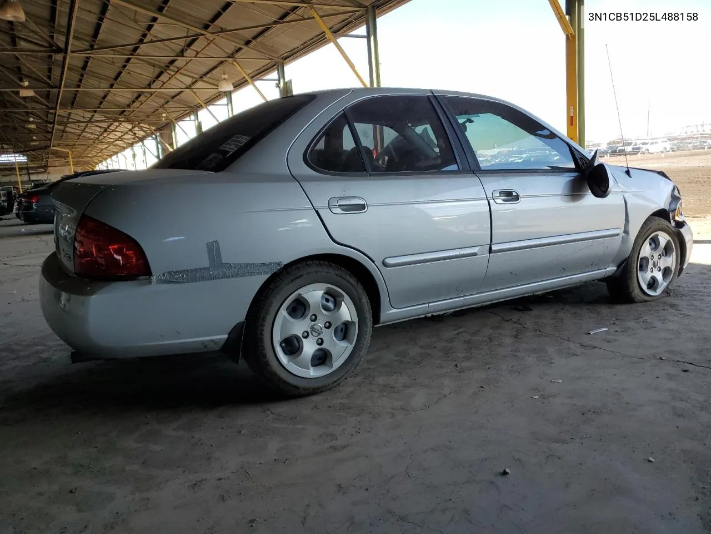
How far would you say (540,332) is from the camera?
3.56m

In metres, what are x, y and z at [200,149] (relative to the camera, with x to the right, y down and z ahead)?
(-0.84, -0.63, 2.97)

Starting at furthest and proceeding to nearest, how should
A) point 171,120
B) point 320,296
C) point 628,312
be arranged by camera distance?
point 171,120
point 628,312
point 320,296

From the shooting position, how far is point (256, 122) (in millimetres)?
2900

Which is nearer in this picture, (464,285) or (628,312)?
(464,285)

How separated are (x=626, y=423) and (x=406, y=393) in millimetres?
972

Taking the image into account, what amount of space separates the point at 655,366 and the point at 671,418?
0.62 meters

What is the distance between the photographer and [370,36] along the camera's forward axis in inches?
444

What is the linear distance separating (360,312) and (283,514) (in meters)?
1.18

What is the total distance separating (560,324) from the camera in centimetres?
372

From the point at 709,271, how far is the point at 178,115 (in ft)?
88.0

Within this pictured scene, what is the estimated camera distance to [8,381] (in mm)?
3133

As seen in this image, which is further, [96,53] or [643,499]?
[96,53]

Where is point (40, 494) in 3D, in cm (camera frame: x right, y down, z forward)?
(-112, 81, 196)

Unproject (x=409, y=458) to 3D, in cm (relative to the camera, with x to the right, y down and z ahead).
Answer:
(20, 73, 211)

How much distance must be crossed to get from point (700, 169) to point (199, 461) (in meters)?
17.5

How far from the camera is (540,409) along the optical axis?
246 centimetres

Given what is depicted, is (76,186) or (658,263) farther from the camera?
(658,263)

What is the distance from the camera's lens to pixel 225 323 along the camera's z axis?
8.02 feet

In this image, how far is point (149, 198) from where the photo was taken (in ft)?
7.50

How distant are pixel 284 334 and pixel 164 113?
2813 cm

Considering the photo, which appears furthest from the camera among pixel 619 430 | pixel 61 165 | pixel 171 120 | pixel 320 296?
pixel 61 165

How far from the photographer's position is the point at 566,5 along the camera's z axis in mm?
7531
